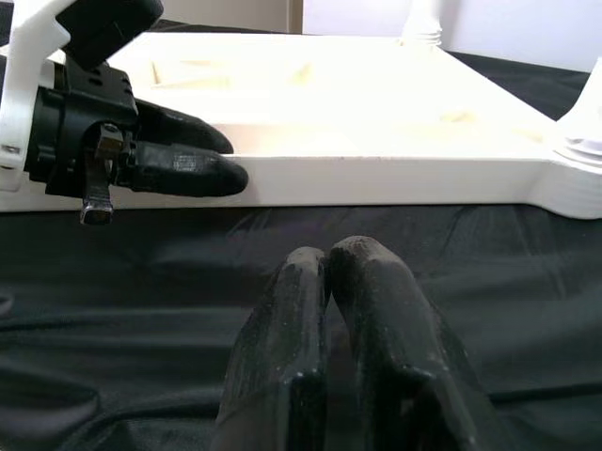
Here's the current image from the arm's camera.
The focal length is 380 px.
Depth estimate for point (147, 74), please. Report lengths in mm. 385 millimeters
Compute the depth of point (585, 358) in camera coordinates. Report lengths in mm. 178 millimeters
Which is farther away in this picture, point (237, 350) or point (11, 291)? point (11, 291)
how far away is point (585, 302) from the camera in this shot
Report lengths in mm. 205 millimeters
